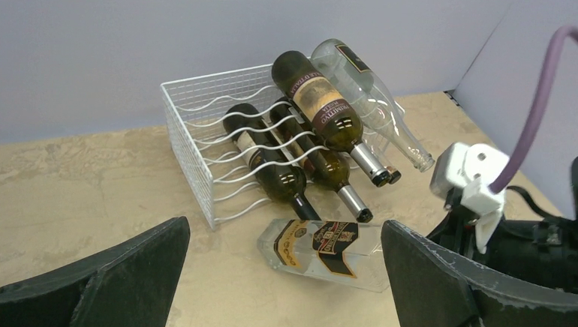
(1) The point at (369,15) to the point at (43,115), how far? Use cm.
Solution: 63.4
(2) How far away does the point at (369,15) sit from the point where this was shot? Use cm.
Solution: 65.8
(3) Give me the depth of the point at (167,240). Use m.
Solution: 0.124
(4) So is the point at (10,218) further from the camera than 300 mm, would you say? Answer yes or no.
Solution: Yes
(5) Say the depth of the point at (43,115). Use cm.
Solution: 57.1
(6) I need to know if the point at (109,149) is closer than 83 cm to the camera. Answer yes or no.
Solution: Yes
